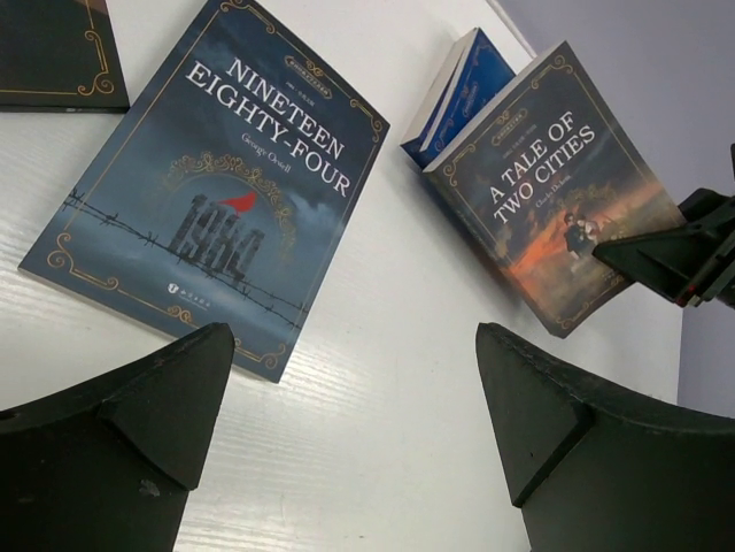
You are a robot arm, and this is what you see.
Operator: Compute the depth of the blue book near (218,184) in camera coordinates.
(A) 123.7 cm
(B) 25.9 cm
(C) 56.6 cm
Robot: B
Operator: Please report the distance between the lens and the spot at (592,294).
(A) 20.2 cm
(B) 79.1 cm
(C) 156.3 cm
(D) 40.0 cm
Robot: D
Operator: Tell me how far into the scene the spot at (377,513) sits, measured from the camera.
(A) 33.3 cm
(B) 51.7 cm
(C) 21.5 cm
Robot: A
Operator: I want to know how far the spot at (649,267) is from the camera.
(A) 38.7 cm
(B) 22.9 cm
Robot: A
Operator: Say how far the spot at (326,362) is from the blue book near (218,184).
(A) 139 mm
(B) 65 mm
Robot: A
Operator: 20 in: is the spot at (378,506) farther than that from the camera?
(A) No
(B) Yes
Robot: A
